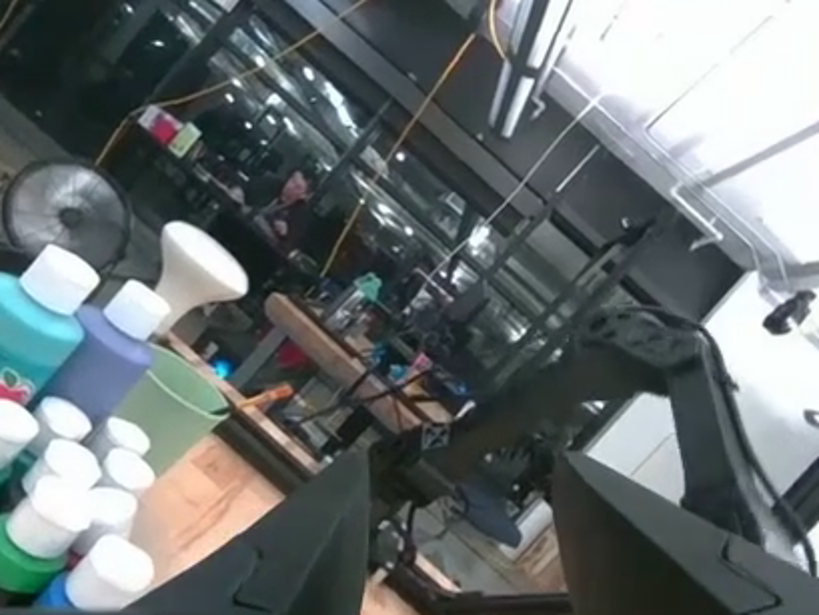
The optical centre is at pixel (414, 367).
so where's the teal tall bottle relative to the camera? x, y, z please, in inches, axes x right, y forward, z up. (-7.3, 11.4, 0.3)
